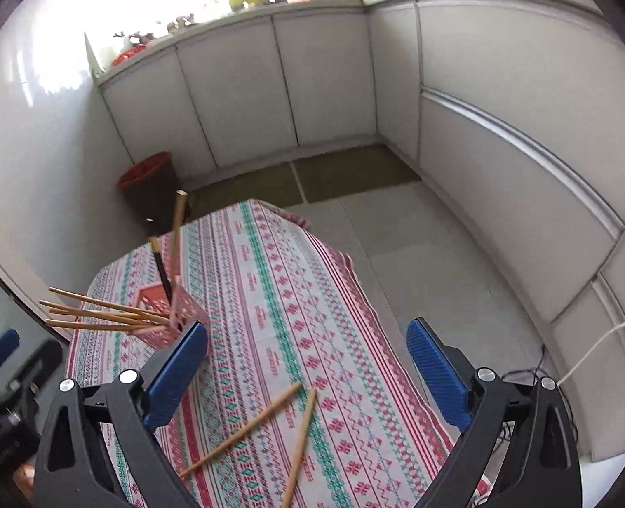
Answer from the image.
Given point (426,139) and point (162,267), the farther one from the lens is point (426,139).
Between point (297,465) and point (496,280), the lens is nearest to point (297,465).
Between point (178,99) and point (472,290), the nearer to the camera turns out to be point (472,290).
